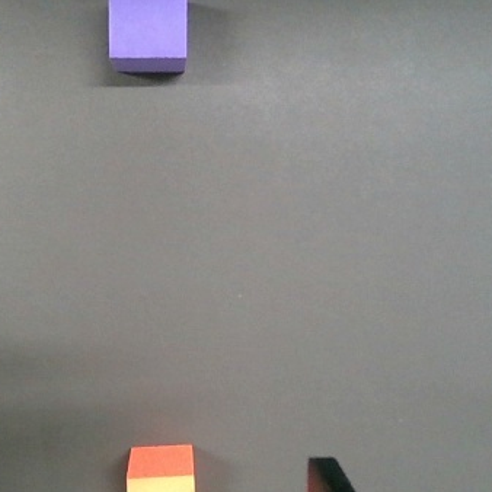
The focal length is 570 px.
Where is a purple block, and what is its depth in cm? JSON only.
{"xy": [146, 6], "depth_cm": 43.3}
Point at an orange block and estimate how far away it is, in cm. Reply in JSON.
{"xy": [159, 476], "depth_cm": 50.5}
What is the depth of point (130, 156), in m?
0.511
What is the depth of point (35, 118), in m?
0.507
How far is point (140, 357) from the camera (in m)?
0.542
